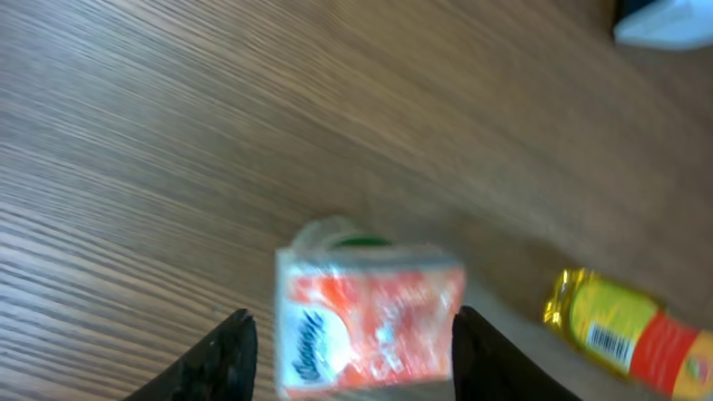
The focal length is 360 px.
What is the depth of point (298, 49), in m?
0.225
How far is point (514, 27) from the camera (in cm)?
26.0
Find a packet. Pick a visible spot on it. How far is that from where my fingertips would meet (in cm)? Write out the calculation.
Where the fingertips would meet: pixel (353, 329), depth ≈ 9.5 cm
Packet: pixel (607, 316), depth ≈ 25.0 cm
Ahead = object depth - fingertip depth = 25.0 - 9.5 = 15.5 cm
Right of the fingertips ≈ 17.6 cm
Down from the fingertips ≈ 4.7 cm
Straight-line distance = sqrt(ahead^2 + right^2 + down^2) = sqrt(15.5^2 + 17.6^2 + 4.7^2) = 23.9 cm
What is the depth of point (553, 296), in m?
0.296
